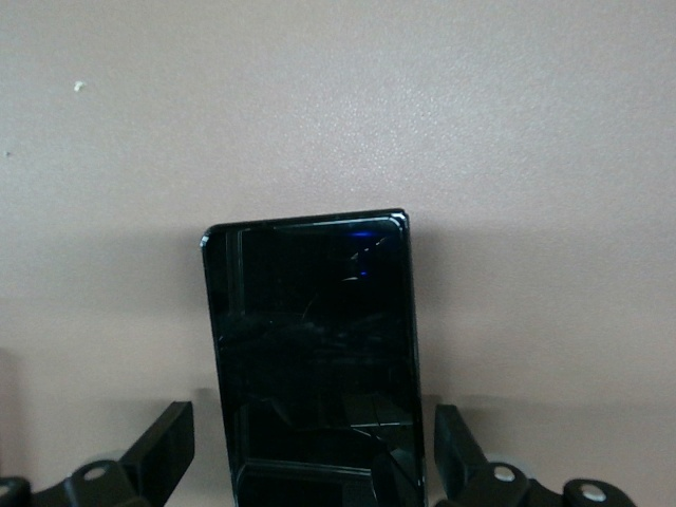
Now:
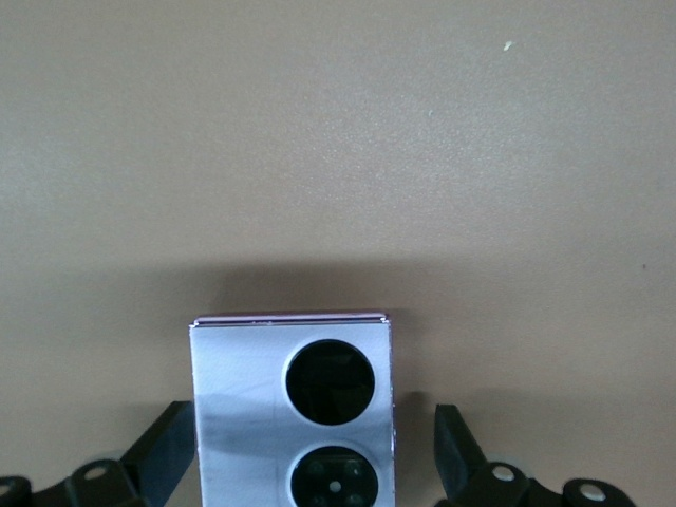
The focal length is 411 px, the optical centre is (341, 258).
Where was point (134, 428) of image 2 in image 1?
out of view
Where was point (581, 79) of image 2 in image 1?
[150, 129]
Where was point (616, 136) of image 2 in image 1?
[187, 189]
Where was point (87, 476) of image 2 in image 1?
on the gripper
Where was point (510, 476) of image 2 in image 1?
on the gripper
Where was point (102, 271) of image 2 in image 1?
out of view
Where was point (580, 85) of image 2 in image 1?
[149, 134]
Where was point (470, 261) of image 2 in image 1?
[54, 307]
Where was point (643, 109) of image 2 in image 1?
[212, 162]
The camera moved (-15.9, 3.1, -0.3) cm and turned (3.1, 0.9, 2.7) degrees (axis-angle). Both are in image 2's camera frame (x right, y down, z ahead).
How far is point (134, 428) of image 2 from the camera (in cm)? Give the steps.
In image 1: out of view, so can't triangulate
Estimated depth ≈ 16.5 cm
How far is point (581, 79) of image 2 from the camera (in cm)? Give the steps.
In image 1: (150, 129)
Lens distortion: small
Corrected for the turn = (150, 129) rotated by (-3.1, -0.9, -2.7) degrees = (140, 161)
Shift in x = 140 − 581 = -441 px
Pixels from centre = 140 − 341 = -201 px
Depth = (focal length × move right − pixels from centre × move ahead) ÷ shift = (411 × (-15.9) − (-201) × (-0.3)) ÷ (-441) = (-6534.9 − 60.3) ÷ (-441) = -6595.2 ÷ (-441) = 15.0 cm
